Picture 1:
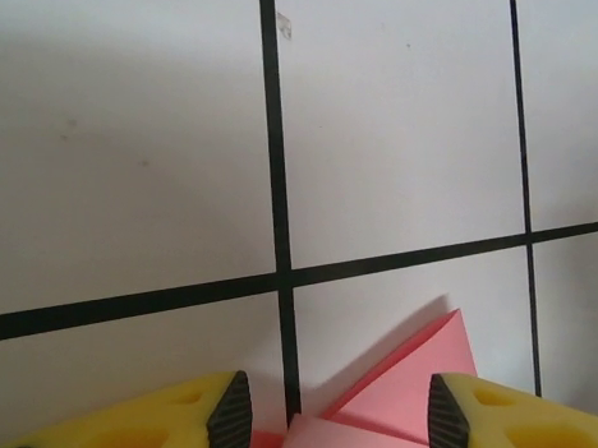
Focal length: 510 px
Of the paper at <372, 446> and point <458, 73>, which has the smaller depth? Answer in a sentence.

It looks like the paper at <372, 446> is nearer.

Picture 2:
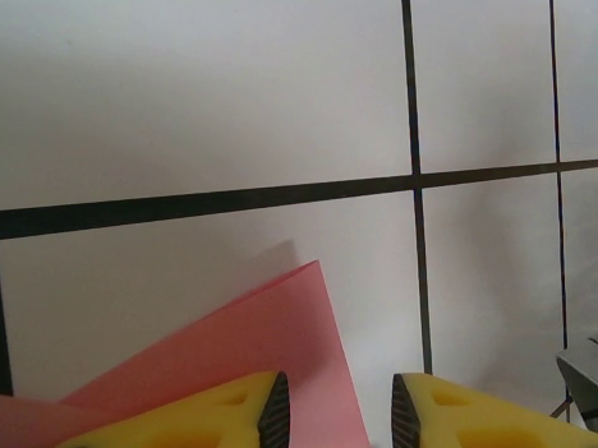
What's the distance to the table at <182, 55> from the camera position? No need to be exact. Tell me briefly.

About 3 in from the camera.

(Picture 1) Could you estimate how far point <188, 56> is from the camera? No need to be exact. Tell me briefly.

Estimated at 4 in.

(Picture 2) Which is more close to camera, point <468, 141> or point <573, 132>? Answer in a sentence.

I'd say point <468, 141>.

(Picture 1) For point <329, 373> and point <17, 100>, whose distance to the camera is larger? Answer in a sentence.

Point <329, 373>, it's more distant.

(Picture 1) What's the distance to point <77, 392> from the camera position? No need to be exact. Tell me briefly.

3 in, roughly.

